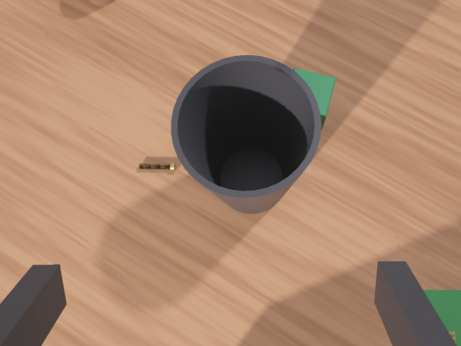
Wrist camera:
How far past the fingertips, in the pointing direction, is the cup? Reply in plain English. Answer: Roughly 6.6 inches.
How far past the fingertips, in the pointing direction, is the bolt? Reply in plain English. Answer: Roughly 7.2 inches.
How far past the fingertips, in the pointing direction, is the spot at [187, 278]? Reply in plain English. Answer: Roughly 5.7 inches.
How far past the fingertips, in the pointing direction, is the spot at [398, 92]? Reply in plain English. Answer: Roughly 8.3 inches.
